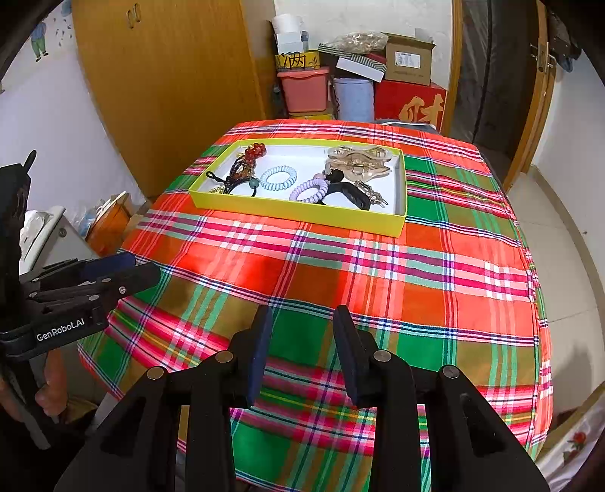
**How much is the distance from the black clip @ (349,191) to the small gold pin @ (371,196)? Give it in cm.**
Straight line: 3.0 centimetres.

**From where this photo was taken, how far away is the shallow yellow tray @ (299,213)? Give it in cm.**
Depth: 25.7 centimetres.

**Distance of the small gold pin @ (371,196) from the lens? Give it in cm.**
27.8 centimetres from the camera.

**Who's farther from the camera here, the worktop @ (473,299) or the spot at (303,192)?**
It's the spot at (303,192).

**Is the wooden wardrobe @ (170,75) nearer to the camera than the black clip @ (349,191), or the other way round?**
The black clip.

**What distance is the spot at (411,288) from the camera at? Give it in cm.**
I'd estimate 20.3 centimetres.

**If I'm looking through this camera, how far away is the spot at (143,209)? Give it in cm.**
About 106.5 centimetres from the camera.

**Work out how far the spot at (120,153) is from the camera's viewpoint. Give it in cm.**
It's about 83.6 centimetres away.

